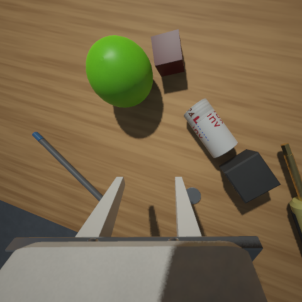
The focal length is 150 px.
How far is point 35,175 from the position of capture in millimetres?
220

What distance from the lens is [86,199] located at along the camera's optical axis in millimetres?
200

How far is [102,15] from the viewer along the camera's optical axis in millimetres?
170

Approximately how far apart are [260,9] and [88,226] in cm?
21.9

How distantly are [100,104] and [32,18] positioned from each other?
0.133 meters

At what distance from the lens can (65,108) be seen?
0.196m

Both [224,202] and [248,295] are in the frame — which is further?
[224,202]

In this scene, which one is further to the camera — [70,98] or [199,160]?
[70,98]

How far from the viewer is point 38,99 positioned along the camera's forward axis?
0.677 ft

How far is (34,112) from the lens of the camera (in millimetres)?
210

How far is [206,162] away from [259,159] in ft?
0.165

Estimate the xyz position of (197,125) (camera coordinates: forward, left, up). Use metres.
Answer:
(0.127, -0.043, 0.023)

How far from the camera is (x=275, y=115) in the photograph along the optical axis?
4.95 inches

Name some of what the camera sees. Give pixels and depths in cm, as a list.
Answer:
- block [249, 175]: 11.0 cm
- pen [68, 166]: 19.5 cm
- battery [210, 128]: 12.2 cm
- coin [193, 195]: 15.5 cm
- ball [119, 71]: 11.3 cm
- cube [168, 53]: 12.8 cm

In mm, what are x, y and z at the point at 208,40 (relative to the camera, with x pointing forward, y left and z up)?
(139, -57, 109)

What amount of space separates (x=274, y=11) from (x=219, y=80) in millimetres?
73

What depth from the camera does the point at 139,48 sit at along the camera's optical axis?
12.1cm
